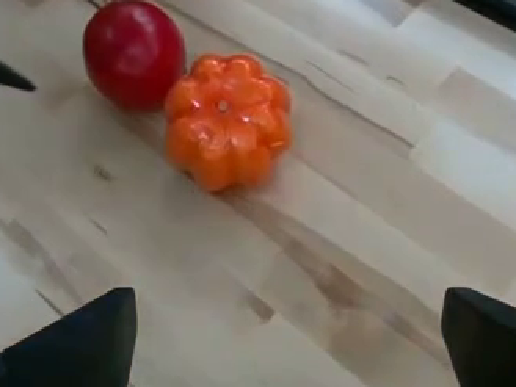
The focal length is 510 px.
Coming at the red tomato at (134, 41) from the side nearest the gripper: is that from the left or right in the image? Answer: Right.
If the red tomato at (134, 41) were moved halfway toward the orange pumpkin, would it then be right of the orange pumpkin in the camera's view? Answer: No.
